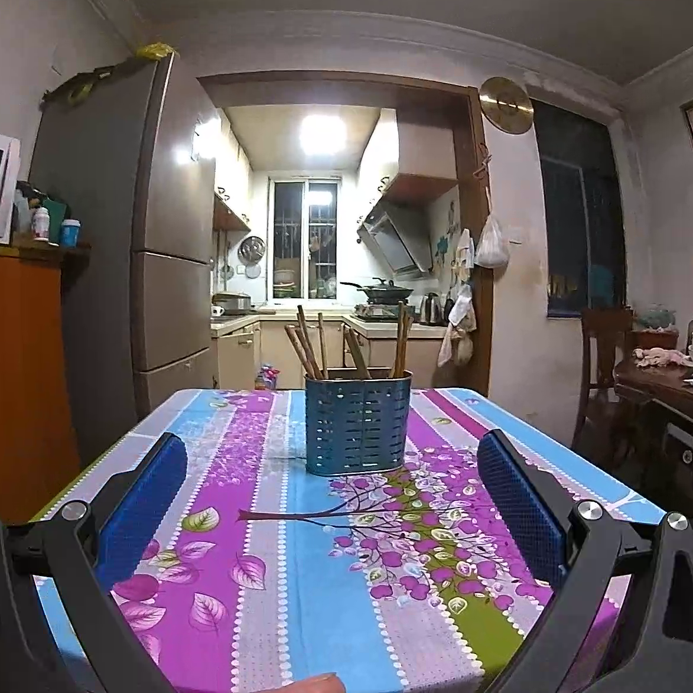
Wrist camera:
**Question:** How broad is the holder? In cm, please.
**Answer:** Around 13.9cm

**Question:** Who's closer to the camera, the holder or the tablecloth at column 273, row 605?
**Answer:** The tablecloth

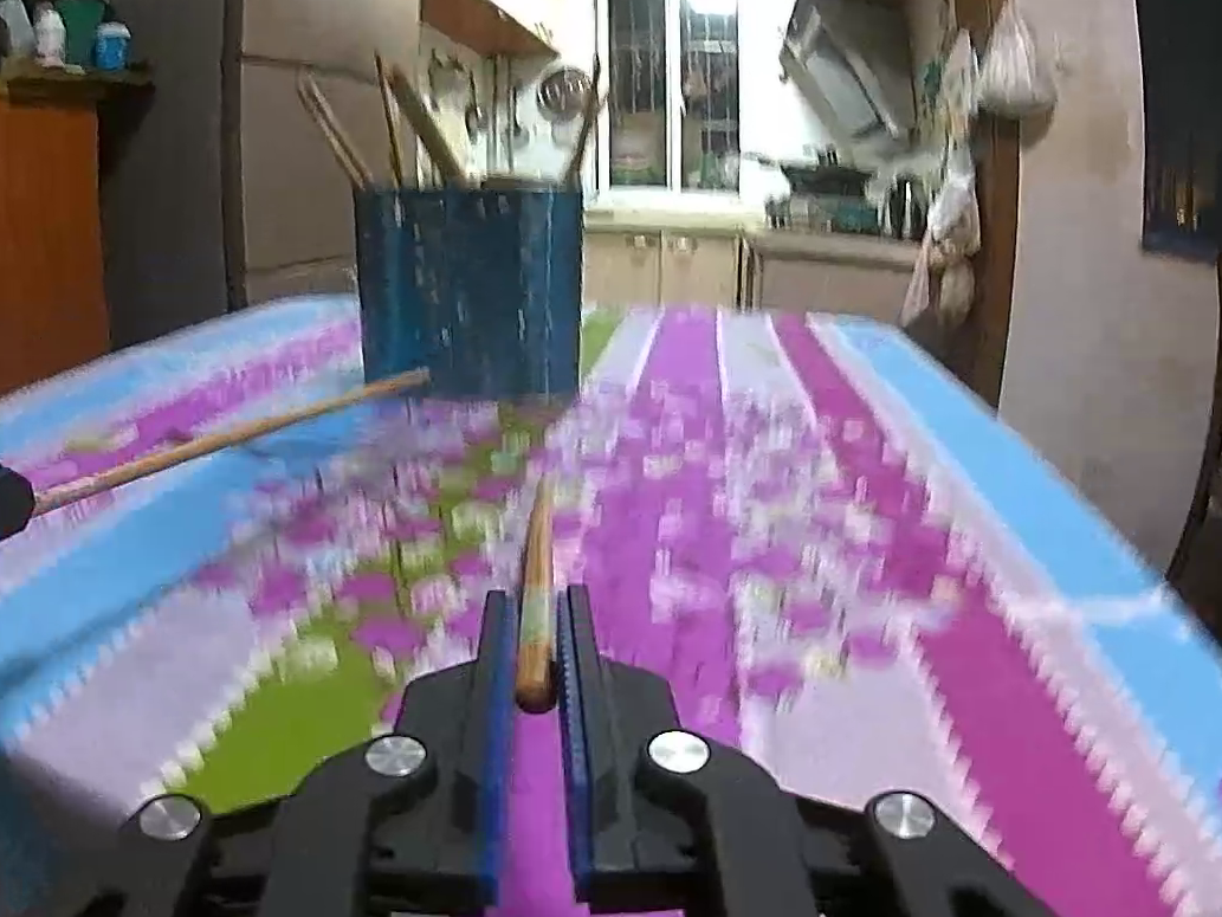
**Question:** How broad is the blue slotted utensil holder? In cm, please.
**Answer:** Around 14.6cm

